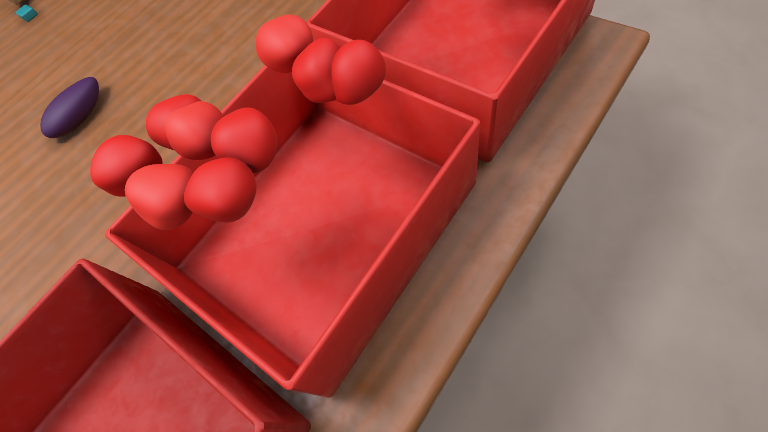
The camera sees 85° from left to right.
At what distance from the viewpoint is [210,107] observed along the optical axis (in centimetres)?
60.3

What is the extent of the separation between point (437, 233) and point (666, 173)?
4.591ft

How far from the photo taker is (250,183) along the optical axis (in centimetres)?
53.9

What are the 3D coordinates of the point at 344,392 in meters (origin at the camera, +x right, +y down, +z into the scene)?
(-0.075, 0.335, 0.800)

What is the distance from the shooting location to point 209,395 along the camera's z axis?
0.826m

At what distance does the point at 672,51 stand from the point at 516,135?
1599mm

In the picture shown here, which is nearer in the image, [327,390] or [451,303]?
[327,390]

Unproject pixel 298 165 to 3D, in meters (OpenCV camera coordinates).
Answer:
(-0.210, -0.124, 1.037)

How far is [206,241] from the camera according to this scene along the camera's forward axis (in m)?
0.983

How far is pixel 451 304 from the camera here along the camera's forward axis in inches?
33.11

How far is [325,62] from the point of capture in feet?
1.914

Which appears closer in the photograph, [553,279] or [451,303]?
[451,303]

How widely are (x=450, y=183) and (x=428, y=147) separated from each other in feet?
0.595

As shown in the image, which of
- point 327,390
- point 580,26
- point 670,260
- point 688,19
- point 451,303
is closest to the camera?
point 327,390

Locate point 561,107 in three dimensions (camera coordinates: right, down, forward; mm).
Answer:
(422, -258, 1003)

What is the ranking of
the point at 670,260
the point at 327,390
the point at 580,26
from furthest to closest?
the point at 670,260 > the point at 580,26 > the point at 327,390

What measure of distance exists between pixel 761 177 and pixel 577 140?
1290mm

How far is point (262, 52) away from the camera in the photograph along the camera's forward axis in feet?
2.071

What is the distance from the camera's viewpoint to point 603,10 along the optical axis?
2201mm

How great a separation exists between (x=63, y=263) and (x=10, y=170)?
41.2 cm

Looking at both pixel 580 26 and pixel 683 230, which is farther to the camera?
pixel 683 230

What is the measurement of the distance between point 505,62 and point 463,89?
1.149 feet

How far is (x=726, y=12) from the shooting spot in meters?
2.068
